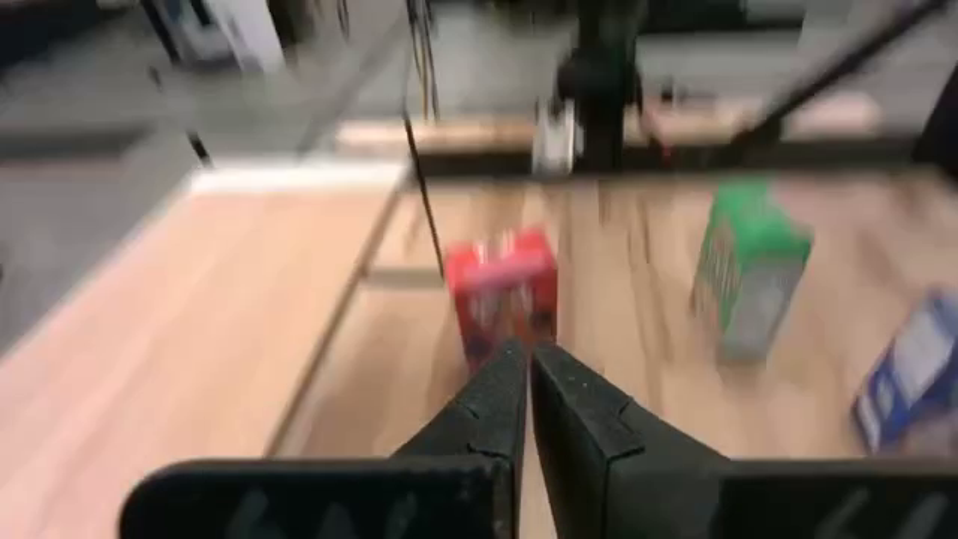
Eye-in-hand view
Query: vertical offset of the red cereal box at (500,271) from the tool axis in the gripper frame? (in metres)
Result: Move the gripper 0.052 metres down.
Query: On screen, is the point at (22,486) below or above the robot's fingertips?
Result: In the 2D image, the point at (22,486) is below the robot's fingertips.
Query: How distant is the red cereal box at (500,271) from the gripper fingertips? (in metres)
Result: The gap is 0.210 metres.
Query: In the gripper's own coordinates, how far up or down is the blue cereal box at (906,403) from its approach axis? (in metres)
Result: Move the gripper 0.111 metres down.
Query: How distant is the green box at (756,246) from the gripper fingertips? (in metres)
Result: The gap is 0.266 metres.
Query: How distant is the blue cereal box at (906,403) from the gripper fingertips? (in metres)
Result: The gap is 0.298 metres.
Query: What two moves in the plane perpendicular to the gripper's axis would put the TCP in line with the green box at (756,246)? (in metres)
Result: Shift 0.167 metres right and 0.035 metres down.
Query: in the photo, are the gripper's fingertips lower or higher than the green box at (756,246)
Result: The gripper's fingertips are lower in the photo.
